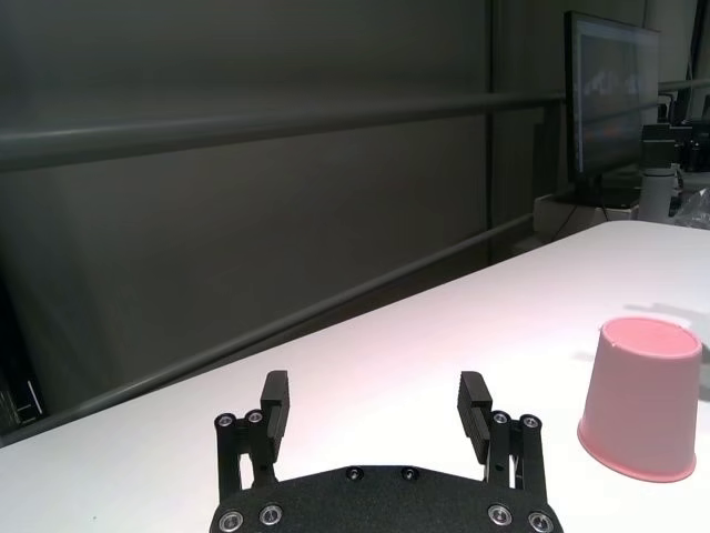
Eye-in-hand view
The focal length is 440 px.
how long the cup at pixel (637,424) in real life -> 9.9cm.
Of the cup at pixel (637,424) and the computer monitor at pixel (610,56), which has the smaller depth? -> The cup.
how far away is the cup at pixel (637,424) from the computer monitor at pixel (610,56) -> 112.2cm.
